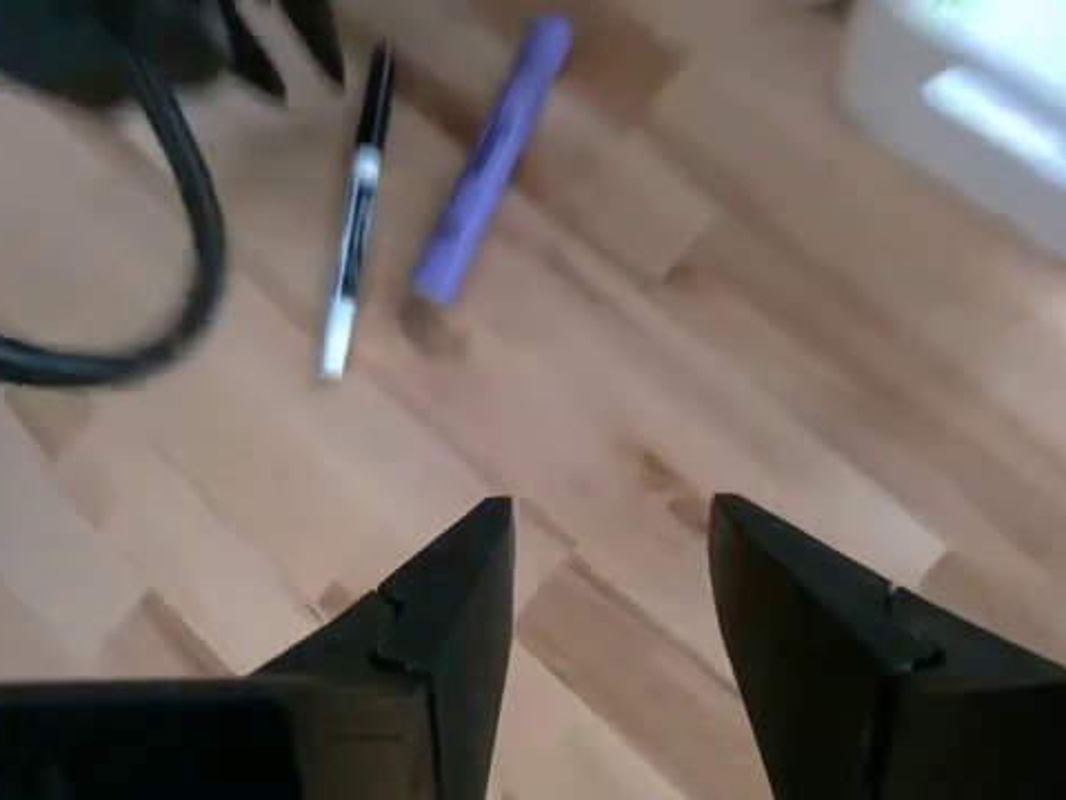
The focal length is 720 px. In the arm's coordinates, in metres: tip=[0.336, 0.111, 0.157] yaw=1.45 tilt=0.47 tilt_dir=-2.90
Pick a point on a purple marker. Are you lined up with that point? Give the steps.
Purple marker: at (451, 252)
Spot straight below the gripper: (658, 487)
Error right in the picture ≈ -0.076 m
Error up in the picture ≈ 0.088 m
Picture right, in the arm's axes = (cos(yaw), sin(yaw)) = (cos(1.45), sin(1.45)) = (0.121, 0.993)
Picture up, in the arm's axes = (-sin(yaw), cos(yaw)) = (-0.993, 0.121)
Move = error right · picture right + error up · picture up = -0.076 · (0.121, 0.993) + 0.088 · (-0.993, 0.121) = (-0.097, -0.065) m
Target = tip + move = (0.336, 0.111) + (-0.097, -0.065) = (0.239, 0.046) m
Distance to move = √((-0.097)² + (-0.065)²) = 0.117 m
Lined up (within 0.02 m)? 0.117 ≥ 0.02, so no
